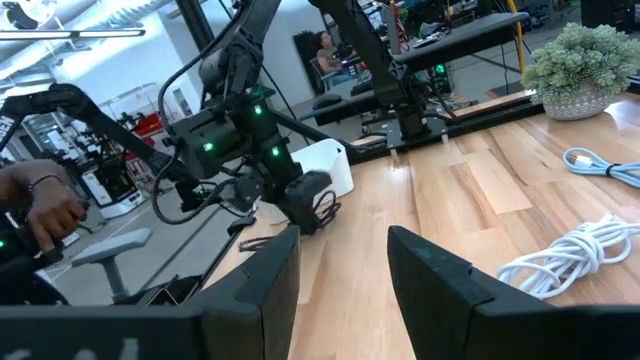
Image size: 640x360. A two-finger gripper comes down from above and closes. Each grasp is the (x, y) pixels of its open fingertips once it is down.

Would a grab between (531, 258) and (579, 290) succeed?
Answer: Yes

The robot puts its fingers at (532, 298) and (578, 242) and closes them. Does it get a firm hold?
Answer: Yes

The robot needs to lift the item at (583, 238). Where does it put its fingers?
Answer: [[544, 239], [578, 308]]

